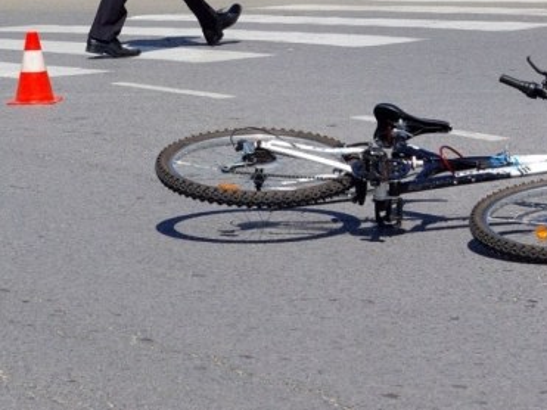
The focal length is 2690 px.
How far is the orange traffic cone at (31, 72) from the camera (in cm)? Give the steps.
Edges: (35, 31), (18, 105)
Actual size ≈ 40.8 cm
Size in pixels = √((35 − 18)² + (105 − 31)²) = 76 px
Depth = focal length × actual size / size in pixels = 2690 × 40.8 / 76 = 1444.1 cm
